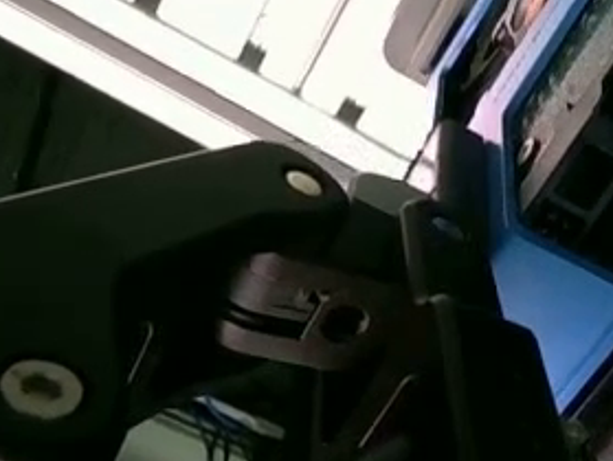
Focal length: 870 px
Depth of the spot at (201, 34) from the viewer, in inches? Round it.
approximately 13 inches
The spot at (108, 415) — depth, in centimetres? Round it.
approximately 7 centimetres
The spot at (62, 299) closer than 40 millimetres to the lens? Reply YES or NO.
NO
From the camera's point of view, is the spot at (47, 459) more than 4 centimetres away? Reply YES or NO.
YES
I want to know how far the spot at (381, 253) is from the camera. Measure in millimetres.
approximately 113 millimetres
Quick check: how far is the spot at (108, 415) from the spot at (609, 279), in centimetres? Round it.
approximately 8 centimetres
